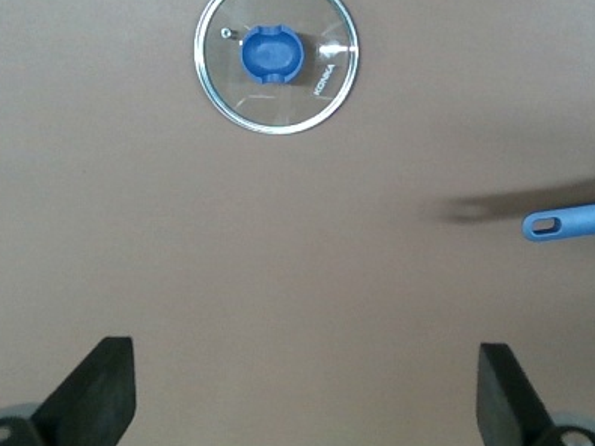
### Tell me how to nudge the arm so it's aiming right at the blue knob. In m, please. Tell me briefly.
0.059 m to the left and 0.124 m up, then it's aligned.

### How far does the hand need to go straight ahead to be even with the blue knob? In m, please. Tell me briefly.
About 0.419 m, forward only.

